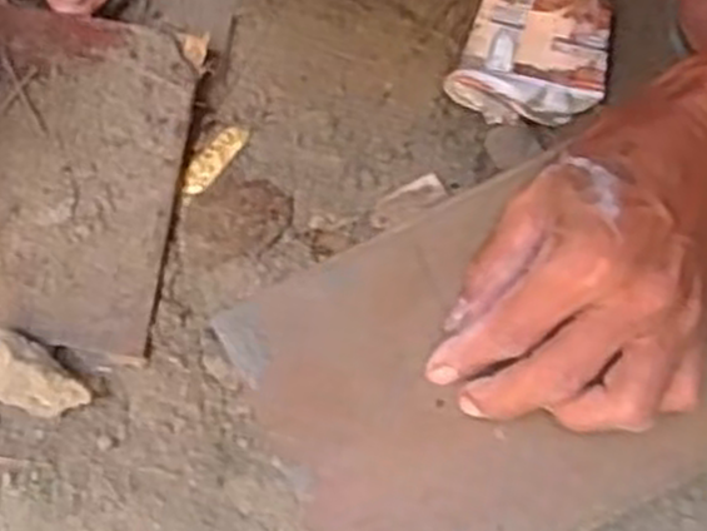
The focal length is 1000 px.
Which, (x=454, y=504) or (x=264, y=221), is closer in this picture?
(x=454, y=504)

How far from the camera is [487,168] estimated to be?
1.775 feet

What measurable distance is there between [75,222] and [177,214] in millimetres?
52

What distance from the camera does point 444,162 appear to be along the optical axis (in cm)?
53.5

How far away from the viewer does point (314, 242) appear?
20.21 inches

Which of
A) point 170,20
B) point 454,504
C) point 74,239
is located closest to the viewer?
point 454,504

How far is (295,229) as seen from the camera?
1.692 feet

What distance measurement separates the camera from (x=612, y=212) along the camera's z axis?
401 millimetres

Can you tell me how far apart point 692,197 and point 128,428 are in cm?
27.5

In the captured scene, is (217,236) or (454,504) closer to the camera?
(454,504)

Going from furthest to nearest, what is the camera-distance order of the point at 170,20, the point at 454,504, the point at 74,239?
1. the point at 170,20
2. the point at 74,239
3. the point at 454,504

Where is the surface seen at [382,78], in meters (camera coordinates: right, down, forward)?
(0.015, -0.101, 0.543)

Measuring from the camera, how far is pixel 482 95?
52.9 cm

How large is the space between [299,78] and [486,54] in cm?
9.9

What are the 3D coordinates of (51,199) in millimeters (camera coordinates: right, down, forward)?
(-153, -33, 497)

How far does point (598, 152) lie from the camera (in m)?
0.424

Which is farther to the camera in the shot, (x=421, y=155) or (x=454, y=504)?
(x=421, y=155)

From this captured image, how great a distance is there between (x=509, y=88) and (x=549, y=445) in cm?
18.7

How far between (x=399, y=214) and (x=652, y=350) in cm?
15.4

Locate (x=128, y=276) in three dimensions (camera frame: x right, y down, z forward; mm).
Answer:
(-113, 6, 495)

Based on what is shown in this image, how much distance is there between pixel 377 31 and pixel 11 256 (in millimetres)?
229

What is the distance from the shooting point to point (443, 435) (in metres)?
0.444

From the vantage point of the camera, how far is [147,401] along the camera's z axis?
1.614 feet
